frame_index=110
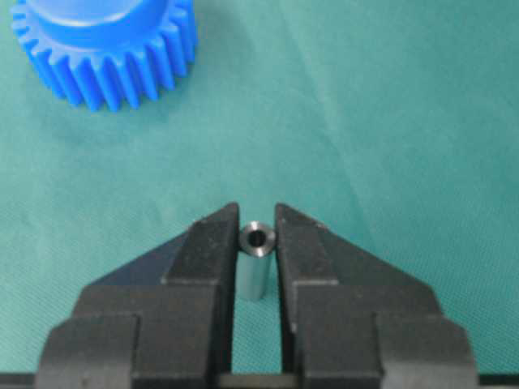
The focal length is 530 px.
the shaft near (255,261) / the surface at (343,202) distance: 8.3cm
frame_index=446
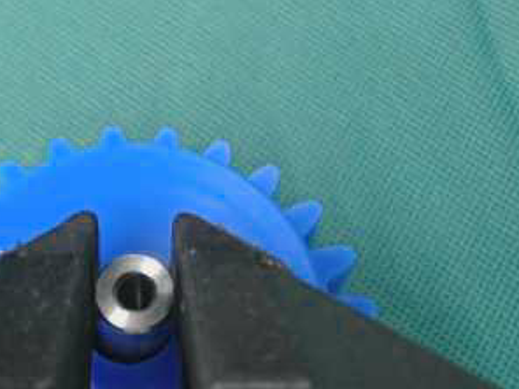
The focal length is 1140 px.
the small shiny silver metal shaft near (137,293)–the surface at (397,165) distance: 9.6cm
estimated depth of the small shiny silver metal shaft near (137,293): 14.8cm
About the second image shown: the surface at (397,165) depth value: 23.2cm
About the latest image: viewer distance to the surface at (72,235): 13.8cm
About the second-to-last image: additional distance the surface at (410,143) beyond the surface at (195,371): 15.4cm
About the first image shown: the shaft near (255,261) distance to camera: 14.5cm
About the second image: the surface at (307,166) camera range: 23.1cm
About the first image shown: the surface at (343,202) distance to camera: 21.8cm
